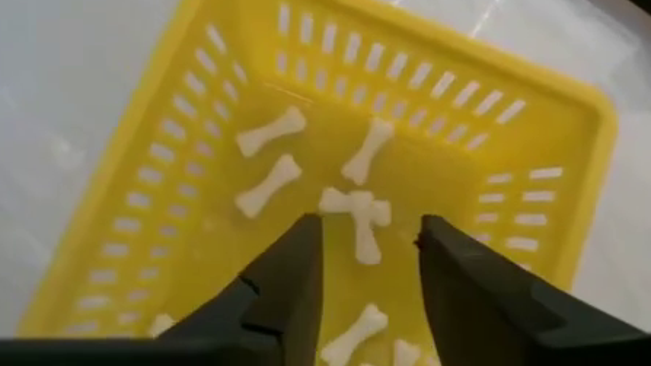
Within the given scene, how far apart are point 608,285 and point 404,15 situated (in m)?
0.127

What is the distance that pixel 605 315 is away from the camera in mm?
63

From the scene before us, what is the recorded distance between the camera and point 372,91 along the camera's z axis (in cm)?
15.3

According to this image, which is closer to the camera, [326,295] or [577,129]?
[577,129]

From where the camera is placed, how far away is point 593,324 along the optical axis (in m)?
0.062

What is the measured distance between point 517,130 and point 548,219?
0.096 ft

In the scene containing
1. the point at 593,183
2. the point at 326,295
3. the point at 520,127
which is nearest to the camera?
the point at 593,183

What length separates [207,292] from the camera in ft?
0.532

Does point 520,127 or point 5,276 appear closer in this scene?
point 520,127

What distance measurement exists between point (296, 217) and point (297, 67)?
51 mm

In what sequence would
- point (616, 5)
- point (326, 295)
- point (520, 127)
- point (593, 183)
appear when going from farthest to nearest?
1. point (616, 5)
2. point (326, 295)
3. point (520, 127)
4. point (593, 183)

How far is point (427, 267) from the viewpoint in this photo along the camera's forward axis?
9.9cm

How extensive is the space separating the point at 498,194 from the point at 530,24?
3.02 inches

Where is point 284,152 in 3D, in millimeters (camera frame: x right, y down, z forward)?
(-14, -11, 167)

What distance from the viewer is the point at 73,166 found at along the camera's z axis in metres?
0.172

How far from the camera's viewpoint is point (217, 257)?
0.164 meters

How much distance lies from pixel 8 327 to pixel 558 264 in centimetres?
17.5

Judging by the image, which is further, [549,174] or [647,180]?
[647,180]

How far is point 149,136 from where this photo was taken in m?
0.119

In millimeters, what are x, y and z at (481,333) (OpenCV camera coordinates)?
(24, 23, 74)

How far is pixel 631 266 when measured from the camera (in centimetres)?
17.3

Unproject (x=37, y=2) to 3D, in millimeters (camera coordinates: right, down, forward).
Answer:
(-110, -69, 179)

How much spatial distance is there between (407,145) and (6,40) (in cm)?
15.4
